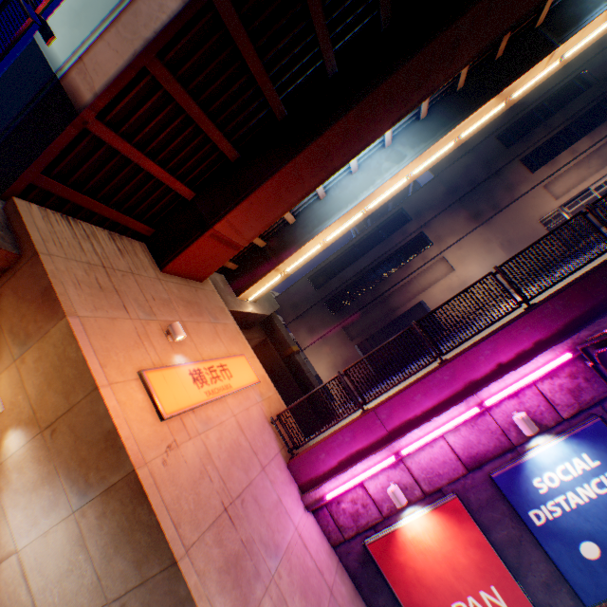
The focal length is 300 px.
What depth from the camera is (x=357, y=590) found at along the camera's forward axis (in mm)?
7715

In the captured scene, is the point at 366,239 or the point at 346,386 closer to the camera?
the point at 346,386

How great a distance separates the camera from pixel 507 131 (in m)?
27.3

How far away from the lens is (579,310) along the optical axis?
274 inches

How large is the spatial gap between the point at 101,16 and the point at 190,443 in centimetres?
871

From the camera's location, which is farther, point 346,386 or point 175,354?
point 346,386

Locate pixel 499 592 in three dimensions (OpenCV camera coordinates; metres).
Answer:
(4.39, 6.47, 6.80)

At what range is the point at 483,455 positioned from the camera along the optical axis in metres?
7.20

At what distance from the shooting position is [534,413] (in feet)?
23.0

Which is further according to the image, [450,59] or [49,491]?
[450,59]

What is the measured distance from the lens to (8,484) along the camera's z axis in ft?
18.4

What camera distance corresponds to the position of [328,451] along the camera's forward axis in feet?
27.0

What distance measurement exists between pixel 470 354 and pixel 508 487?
3037mm

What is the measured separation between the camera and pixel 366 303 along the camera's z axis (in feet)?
94.1

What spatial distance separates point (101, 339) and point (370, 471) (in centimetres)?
682

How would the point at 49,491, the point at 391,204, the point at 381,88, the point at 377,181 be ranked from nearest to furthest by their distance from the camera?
the point at 49,491
the point at 381,88
the point at 377,181
the point at 391,204

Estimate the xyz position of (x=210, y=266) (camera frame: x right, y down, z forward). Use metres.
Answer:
(-3.30, -1.29, 10.73)

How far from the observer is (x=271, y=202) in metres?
9.56

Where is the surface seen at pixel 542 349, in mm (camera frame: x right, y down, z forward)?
(5584, 1077, 7105)

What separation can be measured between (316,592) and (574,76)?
38.9 meters

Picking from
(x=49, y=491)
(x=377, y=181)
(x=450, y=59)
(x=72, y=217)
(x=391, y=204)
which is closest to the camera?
(x=49, y=491)

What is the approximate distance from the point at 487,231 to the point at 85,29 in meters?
28.8

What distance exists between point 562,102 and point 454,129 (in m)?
23.5
